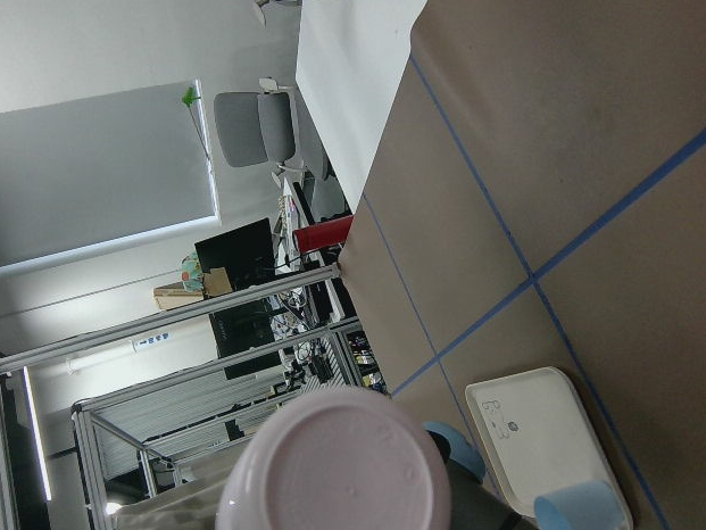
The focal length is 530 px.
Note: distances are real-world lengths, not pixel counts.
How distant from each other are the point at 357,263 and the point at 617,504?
2.775ft

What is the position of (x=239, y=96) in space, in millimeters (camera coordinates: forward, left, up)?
(2982, 646, 960)

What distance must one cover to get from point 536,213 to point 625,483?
0.34m

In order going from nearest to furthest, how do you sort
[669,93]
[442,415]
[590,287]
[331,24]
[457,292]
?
[669,93] < [590,287] < [457,292] < [442,415] < [331,24]

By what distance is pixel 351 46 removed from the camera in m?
1.28

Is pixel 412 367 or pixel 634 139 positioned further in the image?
pixel 412 367

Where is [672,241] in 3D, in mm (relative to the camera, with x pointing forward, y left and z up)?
(479, -291, 21)

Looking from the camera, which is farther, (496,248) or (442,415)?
(442,415)

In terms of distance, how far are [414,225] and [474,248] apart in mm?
202

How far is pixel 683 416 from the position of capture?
1.708ft

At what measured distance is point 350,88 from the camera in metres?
1.35

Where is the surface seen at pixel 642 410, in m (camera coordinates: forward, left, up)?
(0.570, -0.314, -0.157)

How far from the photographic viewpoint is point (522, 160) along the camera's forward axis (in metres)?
0.64

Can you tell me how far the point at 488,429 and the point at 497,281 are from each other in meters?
0.31

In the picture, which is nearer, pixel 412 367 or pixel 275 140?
pixel 412 367

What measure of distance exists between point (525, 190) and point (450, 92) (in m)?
0.20

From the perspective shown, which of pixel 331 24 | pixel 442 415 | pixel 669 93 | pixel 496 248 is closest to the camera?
pixel 669 93

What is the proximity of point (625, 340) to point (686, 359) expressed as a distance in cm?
7.1

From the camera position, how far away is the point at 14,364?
1.28m

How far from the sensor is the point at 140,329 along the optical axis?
1.38m

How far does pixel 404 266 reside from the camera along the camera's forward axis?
3.546 ft

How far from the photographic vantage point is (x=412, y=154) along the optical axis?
35.81 inches

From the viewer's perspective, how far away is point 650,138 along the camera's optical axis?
18.53 inches
